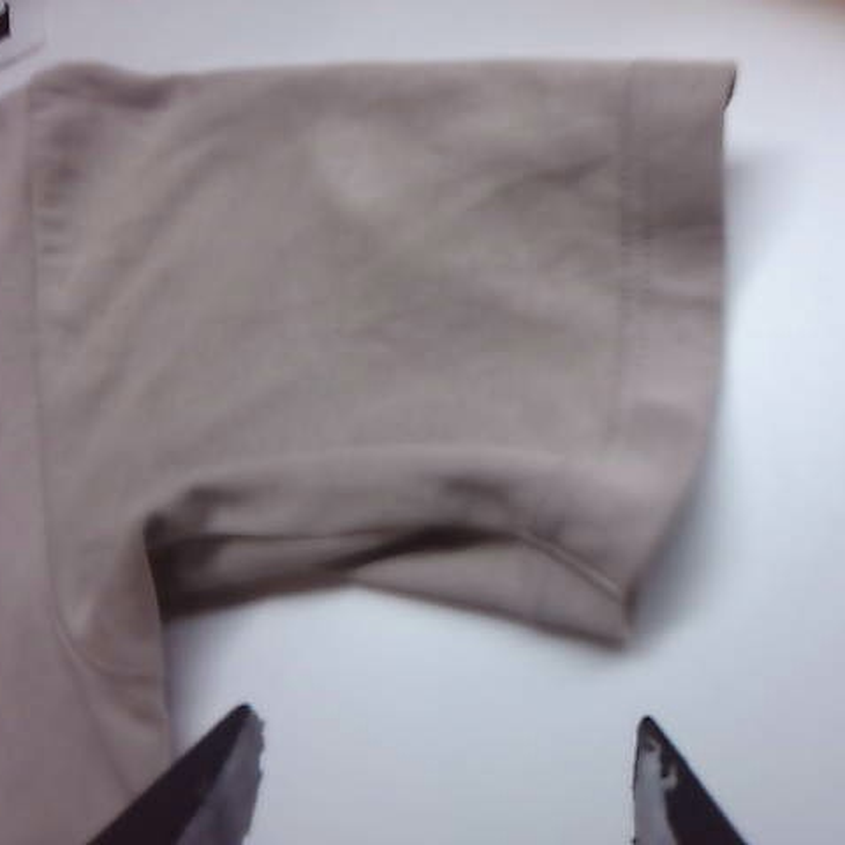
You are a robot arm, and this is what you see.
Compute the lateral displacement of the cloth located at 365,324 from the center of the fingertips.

Left: 0.039 m.

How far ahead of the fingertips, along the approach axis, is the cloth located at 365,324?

0.149 m.

